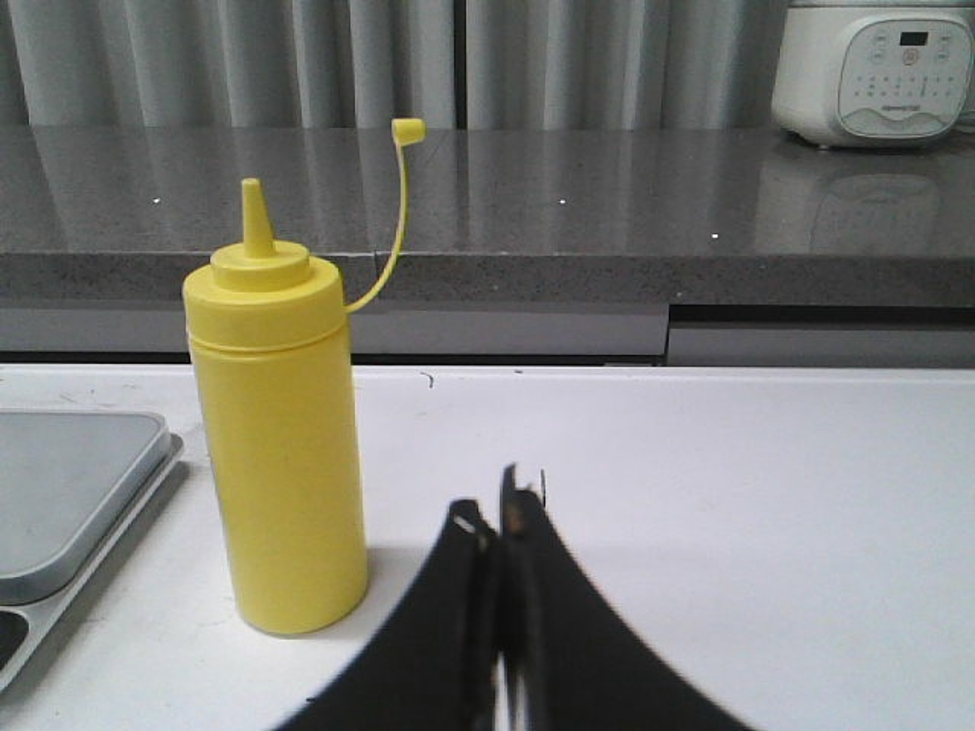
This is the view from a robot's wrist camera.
Question: How far forward along the tool axis does the bottle at (265, 308) sit relative to the gripper's fingertips?
A: 0.093 m
B: 0.050 m
C: 0.170 m
Answer: C

Question: Say whether the arm needs to shift left or right to align with the bottle at (265, 308).
A: left
B: right
Answer: A

